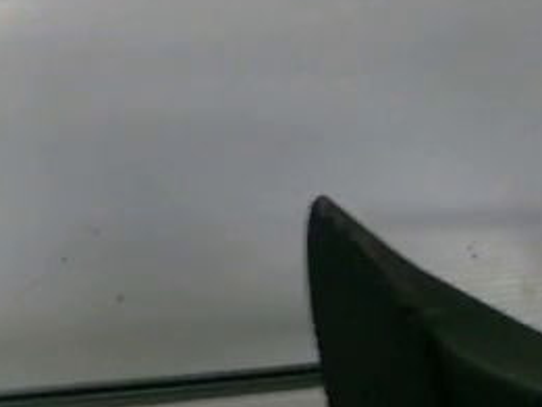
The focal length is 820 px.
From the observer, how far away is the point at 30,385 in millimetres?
423

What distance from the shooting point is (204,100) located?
0.42 meters

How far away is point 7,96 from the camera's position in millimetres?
387

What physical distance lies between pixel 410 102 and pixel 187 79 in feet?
0.41

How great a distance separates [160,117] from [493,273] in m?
0.22

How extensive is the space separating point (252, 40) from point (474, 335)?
1.141 feet

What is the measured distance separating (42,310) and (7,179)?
0.233 ft

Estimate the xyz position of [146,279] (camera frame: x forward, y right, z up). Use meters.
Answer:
(0.431, -0.066, -0.039)

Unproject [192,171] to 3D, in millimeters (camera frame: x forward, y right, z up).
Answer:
(426, -42, 17)

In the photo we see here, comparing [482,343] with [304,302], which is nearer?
[482,343]

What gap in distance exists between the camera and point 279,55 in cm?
42.8

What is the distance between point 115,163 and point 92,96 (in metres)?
0.04

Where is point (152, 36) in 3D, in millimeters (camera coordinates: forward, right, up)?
(404, -60, 85)

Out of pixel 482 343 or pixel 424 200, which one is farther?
pixel 424 200

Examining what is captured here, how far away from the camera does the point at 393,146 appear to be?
460 millimetres

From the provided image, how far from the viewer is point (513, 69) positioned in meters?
0.47

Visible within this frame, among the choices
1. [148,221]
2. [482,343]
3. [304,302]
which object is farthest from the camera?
[304,302]

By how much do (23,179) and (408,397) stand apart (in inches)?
13.32

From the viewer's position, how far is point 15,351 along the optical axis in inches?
16.40

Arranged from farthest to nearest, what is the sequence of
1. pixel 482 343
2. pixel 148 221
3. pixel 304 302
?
pixel 304 302 > pixel 148 221 > pixel 482 343

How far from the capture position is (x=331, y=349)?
0.422 feet

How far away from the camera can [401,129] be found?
1.507 feet

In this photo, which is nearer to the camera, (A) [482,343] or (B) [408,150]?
(A) [482,343]
